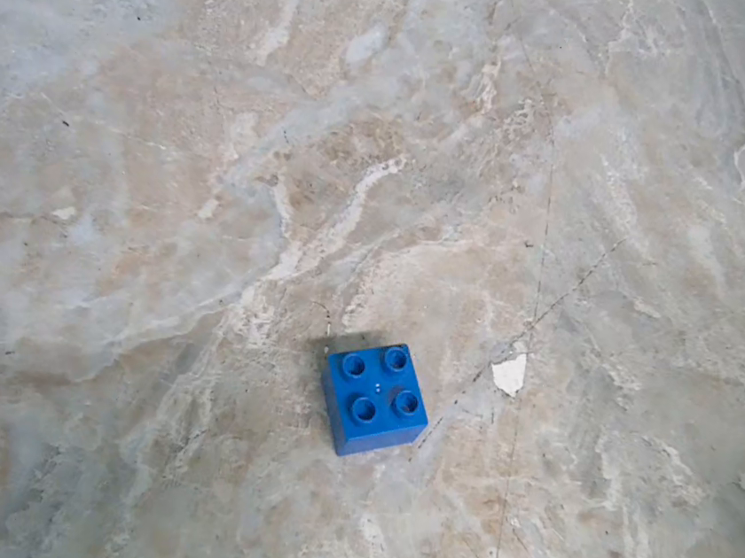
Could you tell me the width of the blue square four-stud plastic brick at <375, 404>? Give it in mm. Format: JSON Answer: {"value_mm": 34}
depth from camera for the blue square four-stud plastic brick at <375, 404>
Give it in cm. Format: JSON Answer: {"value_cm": 21.8}
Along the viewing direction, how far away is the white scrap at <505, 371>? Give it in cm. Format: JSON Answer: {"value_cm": 26.1}
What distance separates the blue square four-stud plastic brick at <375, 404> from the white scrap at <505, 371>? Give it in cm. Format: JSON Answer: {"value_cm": 7.1}
